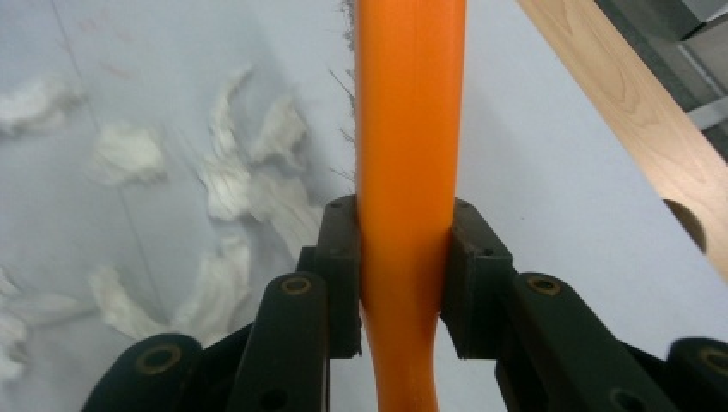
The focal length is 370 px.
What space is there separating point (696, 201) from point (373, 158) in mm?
310

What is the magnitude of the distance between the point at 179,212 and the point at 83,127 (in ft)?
0.240

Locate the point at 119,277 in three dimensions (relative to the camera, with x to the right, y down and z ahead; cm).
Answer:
(-11.9, 3.5, 18.1)

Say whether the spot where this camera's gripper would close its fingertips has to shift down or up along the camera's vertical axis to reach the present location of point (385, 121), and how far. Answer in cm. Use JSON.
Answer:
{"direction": "up", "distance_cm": 2.5}

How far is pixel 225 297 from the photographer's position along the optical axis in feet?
0.608

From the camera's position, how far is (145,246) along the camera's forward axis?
0.188 meters

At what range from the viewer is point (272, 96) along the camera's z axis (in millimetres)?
227

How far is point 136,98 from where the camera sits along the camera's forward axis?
0.699 feet

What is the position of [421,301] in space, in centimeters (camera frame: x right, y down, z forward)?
(1.4, 2.3, 9.0)

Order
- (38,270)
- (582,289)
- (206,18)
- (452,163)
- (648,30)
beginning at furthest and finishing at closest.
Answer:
(648,30), (206,18), (582,289), (38,270), (452,163)

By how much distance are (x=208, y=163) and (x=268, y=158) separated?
0.033 metres

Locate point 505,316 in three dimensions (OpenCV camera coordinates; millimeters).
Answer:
(29, 22, 75)

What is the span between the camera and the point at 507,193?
0.230 meters

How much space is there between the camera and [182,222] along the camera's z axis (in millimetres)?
194

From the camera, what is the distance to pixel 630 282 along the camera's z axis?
0.734 feet

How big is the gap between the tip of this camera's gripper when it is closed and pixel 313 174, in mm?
111

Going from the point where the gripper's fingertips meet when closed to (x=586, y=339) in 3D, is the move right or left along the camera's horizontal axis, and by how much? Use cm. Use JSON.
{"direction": "right", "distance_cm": 2.5}

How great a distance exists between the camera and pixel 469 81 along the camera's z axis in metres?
0.254

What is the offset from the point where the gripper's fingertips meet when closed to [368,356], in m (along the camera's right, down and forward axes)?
(-0.006, 0.069, 0.075)

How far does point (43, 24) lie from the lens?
0.219 meters

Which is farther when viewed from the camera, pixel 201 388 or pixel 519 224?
pixel 519 224

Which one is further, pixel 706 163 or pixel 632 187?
pixel 706 163

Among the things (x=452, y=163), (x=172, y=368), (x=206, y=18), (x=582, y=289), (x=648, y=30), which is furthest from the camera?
(x=648, y=30)

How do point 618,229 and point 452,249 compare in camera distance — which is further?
point 618,229

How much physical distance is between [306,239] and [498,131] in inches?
5.64

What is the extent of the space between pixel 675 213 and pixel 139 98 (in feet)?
1.195

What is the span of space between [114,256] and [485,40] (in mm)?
270
